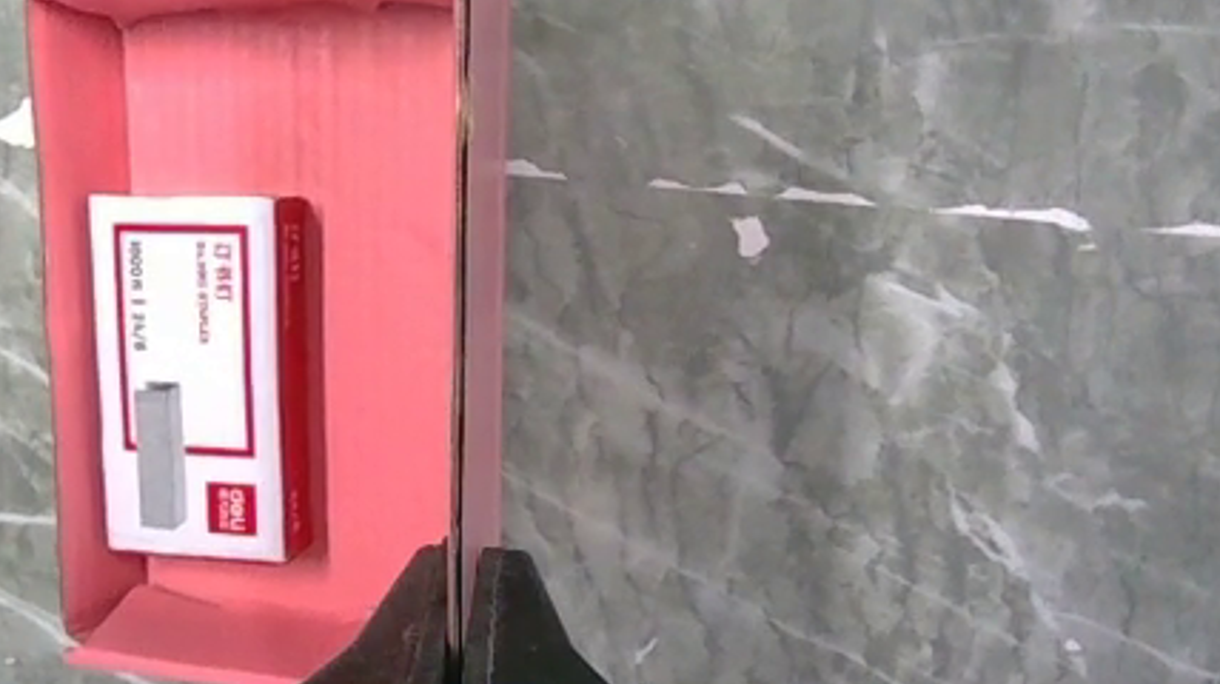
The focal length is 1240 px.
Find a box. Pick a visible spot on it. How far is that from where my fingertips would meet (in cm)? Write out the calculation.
Where the fingertips would meet: at (476, 580), depth: about 14.9 cm
Box: at (195, 257), depth: about 22.5 cm
Ahead = object depth - fingertip depth = 22.5 - 14.9 = 7.6 cm
Right of the fingertips: about -5.4 cm
Down from the fingertips: about -4.9 cm
Distance = sqrt(ahead^2 + right^2 + down^2) = sqrt(7.6^2 + (-5.4)^2 + (-4.9)^2) = 10.5 cm
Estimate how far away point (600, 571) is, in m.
0.253
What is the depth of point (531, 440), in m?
0.248
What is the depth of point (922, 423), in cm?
24.2
